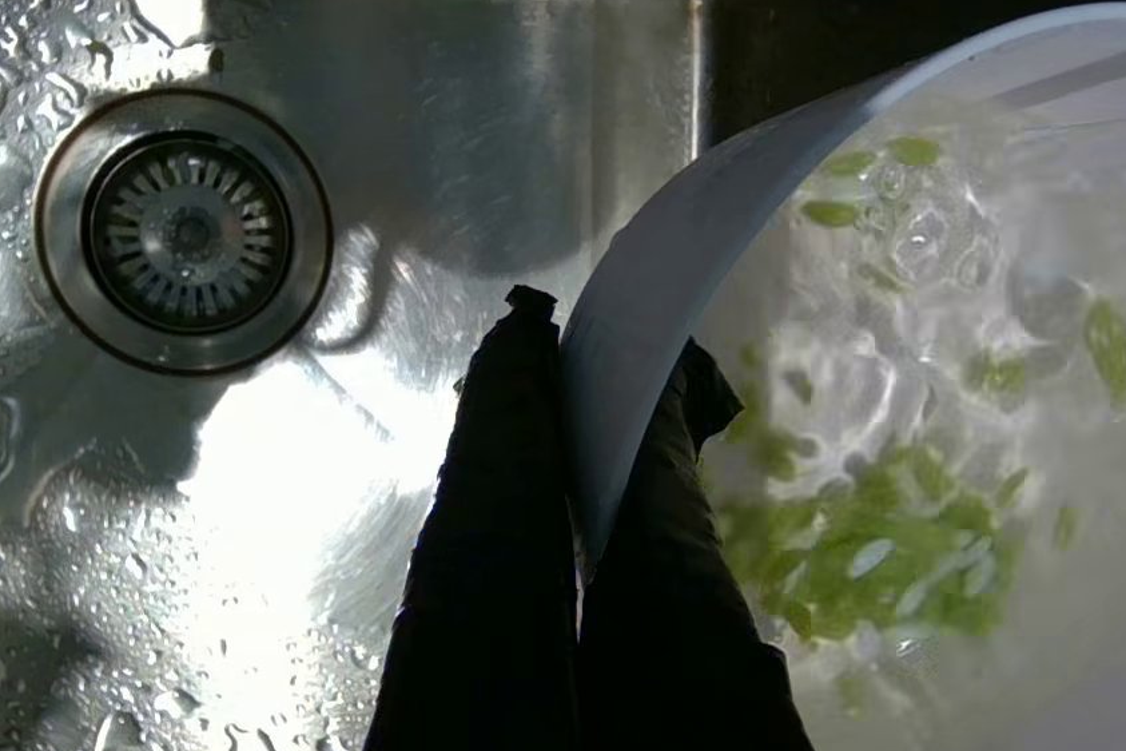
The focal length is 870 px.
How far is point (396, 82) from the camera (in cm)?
37.2
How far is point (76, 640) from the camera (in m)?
0.390
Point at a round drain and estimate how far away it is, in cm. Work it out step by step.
Location: (180, 211)
Edges: (39, 231), (329, 231)
Size in the image = 329 − 39 = 290 px
Real size ≈ 11.6 cm
Distance from the camera = focal length × real size / size in the image = 870 × 11.6 / 290 = 34.8 cm
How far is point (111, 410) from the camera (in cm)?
37.3
